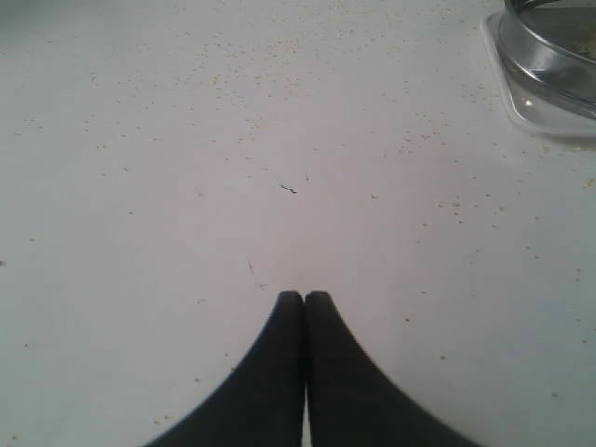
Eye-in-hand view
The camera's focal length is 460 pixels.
Input: How far should the end effector advance along its axis to be level with the sieve at pixel (548,47)? Tell me briefly.
Output: 253 millimeters in the pointing direction.
Input: What planar nudge makes the fingers point straight at the sieve at pixel (548,47)? Answer in a sentence.
Output: Slide 181 millimeters right and 59 millimeters up.
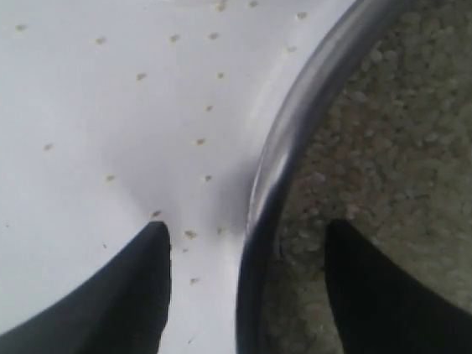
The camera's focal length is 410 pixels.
Input: How far should the end effector advance along its axis to be level with the pale grains at pixel (394,126)? Tell me briefly.
Output: 10 millimeters in the pointing direction.
Input: What planar nudge makes the fingers point straight at the pale grains at pixel (394,126)? Answer in a sentence.
Output: Slide 41 millimeters right and 35 millimeters up.
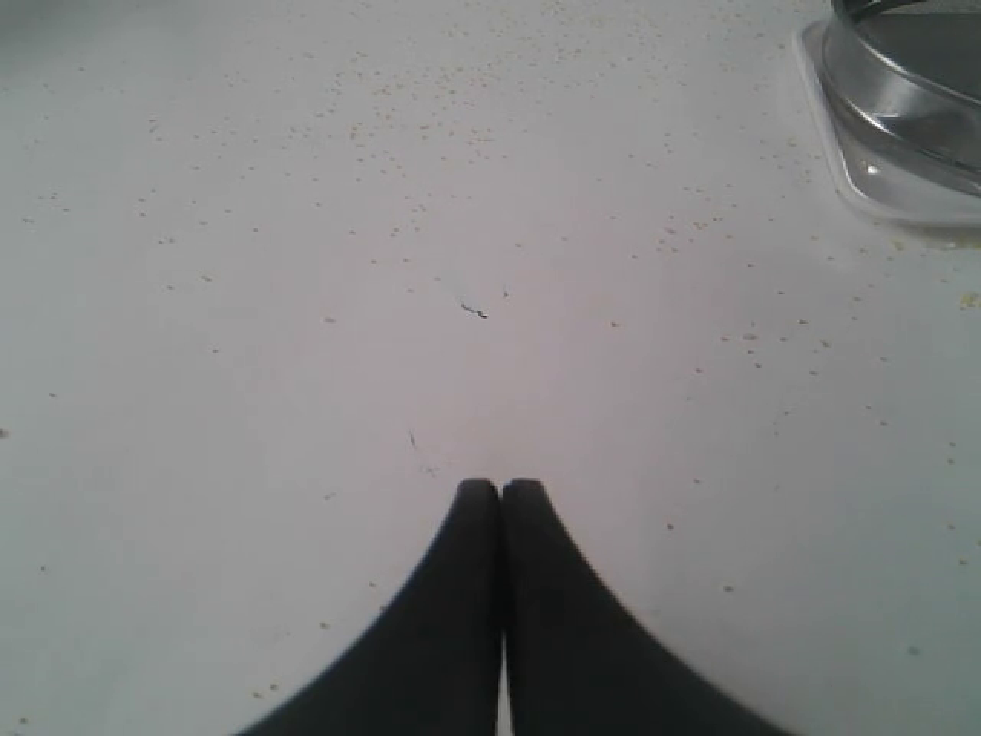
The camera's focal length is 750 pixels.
Input: How far should the end effector advance along its axis to be level with the sieve at pixel (920,78)? Tell me briefly.
Output: 245 millimeters in the pointing direction.
Input: What planar nudge makes the fingers point straight at the sieve at pixel (920,78)? Answer in a sentence.
Output: Slide 184 millimeters right and 60 millimeters up.
